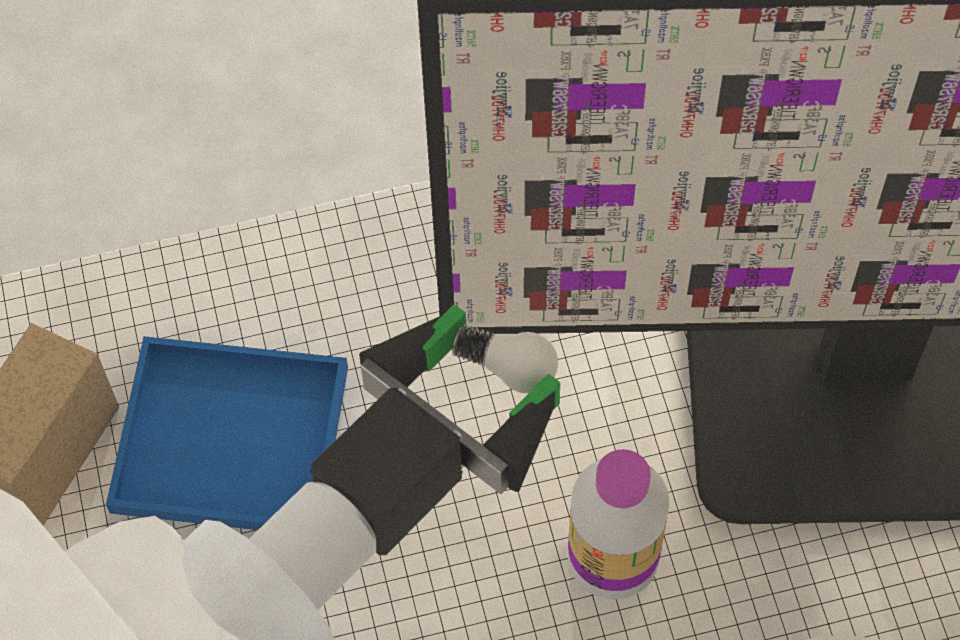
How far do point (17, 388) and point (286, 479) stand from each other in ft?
0.57

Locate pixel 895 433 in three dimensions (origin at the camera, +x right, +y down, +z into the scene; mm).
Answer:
(256, 70, 1256)

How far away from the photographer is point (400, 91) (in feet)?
7.70

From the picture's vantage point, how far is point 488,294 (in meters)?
1.14

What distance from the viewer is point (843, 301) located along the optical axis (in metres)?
1.15

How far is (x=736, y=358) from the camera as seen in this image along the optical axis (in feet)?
4.20

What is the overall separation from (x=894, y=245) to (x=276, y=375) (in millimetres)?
408

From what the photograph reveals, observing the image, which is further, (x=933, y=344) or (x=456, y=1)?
(x=933, y=344)

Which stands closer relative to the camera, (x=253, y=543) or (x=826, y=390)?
(x=253, y=543)

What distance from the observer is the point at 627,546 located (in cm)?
114.1

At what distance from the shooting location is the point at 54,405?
1.20 m

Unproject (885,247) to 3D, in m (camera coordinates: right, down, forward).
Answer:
(0.219, -0.039, 1.098)

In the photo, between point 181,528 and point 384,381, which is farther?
point 181,528

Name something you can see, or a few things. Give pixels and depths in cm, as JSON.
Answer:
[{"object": "bulb", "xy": [508, 355], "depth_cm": 95.1}, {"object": "bottle", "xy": [617, 525], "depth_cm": 113.3}]

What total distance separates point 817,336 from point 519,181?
330 mm

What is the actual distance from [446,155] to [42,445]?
1.117 ft

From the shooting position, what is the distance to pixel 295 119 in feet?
7.64

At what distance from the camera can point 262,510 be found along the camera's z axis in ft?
4.09
